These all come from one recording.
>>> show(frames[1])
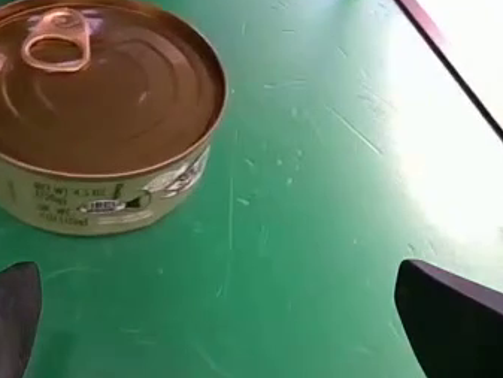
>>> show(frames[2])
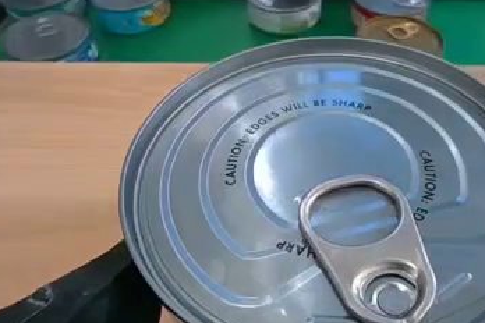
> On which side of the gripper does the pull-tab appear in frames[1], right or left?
left
